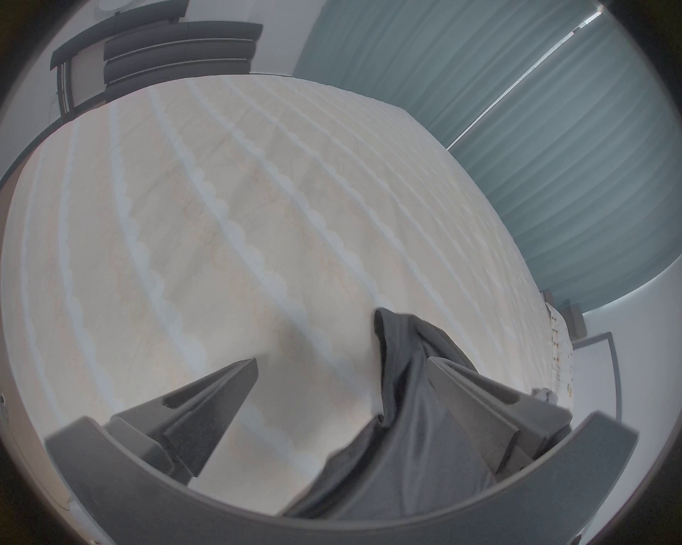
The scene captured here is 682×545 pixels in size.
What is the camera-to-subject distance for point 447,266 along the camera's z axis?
10.28 inches

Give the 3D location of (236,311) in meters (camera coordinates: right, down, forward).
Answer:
(-0.075, 0.028, 0.120)

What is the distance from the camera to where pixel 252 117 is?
0.21m

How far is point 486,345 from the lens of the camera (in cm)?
23.9

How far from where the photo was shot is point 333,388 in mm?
127

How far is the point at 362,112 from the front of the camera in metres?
0.42

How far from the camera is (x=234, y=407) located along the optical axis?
6.7 centimetres

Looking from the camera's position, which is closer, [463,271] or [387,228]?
[387,228]

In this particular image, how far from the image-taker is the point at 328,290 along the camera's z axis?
0.521 ft

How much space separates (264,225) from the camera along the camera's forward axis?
155 millimetres

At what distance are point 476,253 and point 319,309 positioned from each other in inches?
14.74

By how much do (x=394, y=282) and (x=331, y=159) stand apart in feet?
0.63

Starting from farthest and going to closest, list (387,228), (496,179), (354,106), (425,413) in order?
(496,179) > (354,106) > (387,228) > (425,413)

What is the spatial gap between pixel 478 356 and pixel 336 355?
0.23 meters

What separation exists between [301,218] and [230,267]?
0.265 ft

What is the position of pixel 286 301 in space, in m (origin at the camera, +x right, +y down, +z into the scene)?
(-0.042, 0.022, 0.140)

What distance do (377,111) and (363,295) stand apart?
0.67 meters

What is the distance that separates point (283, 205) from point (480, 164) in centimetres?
136.7

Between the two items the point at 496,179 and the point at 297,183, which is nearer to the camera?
the point at 297,183

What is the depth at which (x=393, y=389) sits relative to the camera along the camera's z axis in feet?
0.45

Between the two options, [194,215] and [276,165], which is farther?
[276,165]

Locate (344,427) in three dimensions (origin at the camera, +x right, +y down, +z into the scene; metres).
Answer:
(0.003, 0.120, 0.116)

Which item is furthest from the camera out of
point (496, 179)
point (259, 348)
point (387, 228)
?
point (496, 179)
